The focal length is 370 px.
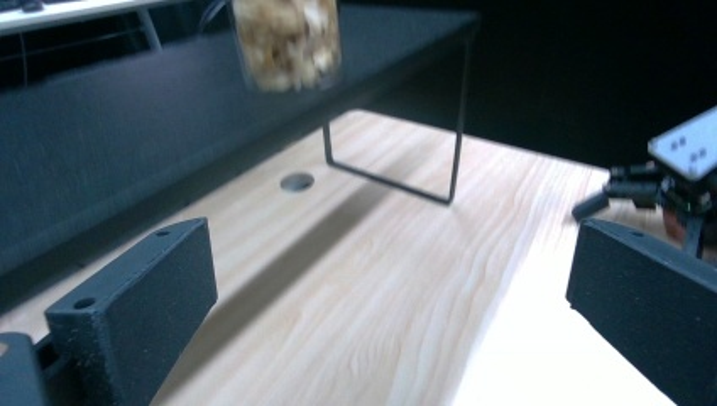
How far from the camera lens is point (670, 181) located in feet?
1.294

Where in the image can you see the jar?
(288, 43)

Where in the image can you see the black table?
(127, 127)
